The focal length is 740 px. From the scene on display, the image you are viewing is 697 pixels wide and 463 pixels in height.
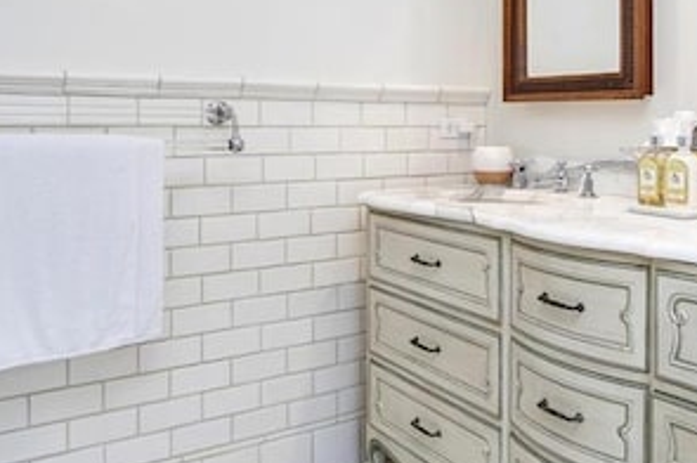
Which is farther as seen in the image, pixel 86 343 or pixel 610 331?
pixel 86 343

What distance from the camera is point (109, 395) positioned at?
7.31ft

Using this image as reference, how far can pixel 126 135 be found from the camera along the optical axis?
2125 millimetres

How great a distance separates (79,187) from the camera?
6.44 ft

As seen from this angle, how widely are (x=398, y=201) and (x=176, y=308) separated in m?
0.70

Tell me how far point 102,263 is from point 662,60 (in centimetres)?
156

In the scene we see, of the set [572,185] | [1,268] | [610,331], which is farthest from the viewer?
[572,185]

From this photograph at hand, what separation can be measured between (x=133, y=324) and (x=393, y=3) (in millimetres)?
1243

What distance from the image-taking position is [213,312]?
231 cm

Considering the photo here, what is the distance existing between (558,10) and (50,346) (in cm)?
169

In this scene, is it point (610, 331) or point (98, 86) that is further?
point (98, 86)

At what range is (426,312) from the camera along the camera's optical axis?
2013 millimetres

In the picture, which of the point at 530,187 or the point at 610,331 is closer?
the point at 610,331

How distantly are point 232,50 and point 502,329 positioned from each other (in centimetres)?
114

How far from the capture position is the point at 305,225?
2.40 meters

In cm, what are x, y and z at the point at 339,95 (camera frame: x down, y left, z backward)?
(-44, 2, -238)

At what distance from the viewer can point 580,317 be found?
1.48m

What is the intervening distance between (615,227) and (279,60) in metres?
1.24

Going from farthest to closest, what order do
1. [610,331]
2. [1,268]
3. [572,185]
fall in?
1. [572,185]
2. [1,268]
3. [610,331]

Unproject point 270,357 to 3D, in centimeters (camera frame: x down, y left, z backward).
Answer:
(37, 21, -241)

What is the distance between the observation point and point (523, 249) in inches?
63.9

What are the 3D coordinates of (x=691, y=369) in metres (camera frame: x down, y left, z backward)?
(0.25, -0.61, -1.27)

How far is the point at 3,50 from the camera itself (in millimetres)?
2000
